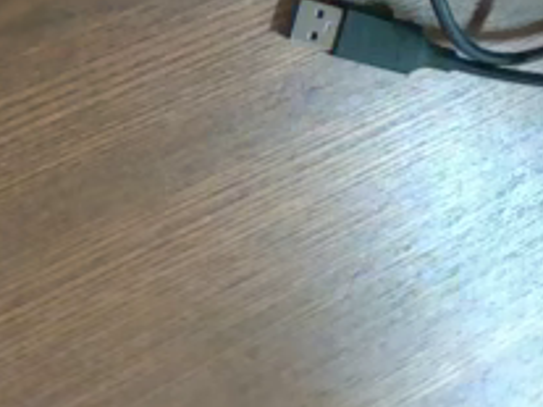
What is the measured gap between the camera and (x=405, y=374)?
11.59 inches

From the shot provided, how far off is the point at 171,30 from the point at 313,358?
117 mm

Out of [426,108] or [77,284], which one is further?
[426,108]

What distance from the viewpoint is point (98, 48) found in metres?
0.21

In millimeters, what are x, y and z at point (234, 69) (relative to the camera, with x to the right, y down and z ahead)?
(-10, -36, 224)

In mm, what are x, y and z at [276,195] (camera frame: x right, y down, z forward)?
(2, -3, 245)

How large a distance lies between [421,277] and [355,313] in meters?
0.03

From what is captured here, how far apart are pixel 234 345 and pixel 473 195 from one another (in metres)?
0.09

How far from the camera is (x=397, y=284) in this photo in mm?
278

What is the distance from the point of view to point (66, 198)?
0.720 ft

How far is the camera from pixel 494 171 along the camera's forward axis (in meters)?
0.28

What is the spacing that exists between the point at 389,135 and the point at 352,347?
7.2 centimetres

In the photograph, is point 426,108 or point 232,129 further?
point 426,108

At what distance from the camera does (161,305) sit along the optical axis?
0.801 ft

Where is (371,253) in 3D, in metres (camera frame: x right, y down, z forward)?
(0.031, 0.015, 0.268)

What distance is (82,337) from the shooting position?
0.24 m

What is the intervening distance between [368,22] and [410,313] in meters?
0.10

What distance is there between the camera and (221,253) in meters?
0.24

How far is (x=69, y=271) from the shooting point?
0.23 m

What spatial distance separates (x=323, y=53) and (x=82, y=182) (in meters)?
0.07
